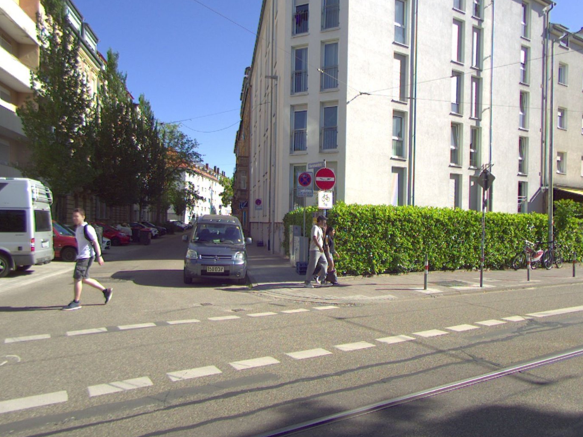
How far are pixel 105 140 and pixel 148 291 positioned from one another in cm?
2227

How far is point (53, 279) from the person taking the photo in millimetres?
11297

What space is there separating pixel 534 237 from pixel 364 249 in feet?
29.1

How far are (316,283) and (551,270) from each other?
9.00 m

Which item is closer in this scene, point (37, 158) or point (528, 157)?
point (37, 158)

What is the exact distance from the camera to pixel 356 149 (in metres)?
19.3

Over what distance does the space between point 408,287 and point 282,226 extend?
34.2 ft

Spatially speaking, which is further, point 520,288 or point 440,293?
point 520,288

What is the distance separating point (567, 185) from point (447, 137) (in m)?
11.6

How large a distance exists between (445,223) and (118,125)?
79.1 feet

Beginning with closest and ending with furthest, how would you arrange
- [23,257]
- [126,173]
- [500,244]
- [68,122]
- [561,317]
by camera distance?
1. [561,317]
2. [23,257]
3. [500,244]
4. [68,122]
5. [126,173]

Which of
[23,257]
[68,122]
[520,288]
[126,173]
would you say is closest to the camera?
[520,288]

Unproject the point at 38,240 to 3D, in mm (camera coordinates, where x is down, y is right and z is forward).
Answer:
(647, -7745, 12810)

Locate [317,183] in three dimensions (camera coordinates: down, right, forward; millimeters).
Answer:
(-885, 700, 11271)

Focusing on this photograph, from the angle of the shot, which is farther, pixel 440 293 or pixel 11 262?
pixel 11 262

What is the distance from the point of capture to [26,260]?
12.1 m

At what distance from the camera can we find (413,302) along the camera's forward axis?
831cm

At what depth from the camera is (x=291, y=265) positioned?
47.1ft

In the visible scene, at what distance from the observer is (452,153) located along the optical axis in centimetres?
2344

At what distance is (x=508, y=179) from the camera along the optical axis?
2546cm

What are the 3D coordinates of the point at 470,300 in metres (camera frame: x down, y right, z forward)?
(1.62, 3.68, 8.65)

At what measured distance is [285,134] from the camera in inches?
793

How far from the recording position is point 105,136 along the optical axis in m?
28.3
